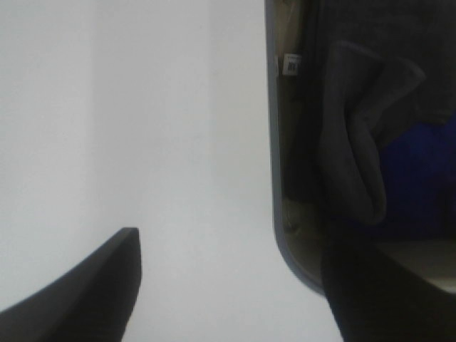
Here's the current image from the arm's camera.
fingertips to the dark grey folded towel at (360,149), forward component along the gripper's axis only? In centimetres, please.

About 18.9 cm along the axis.

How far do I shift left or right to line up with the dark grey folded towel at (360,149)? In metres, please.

It comes to 0.119 m right.

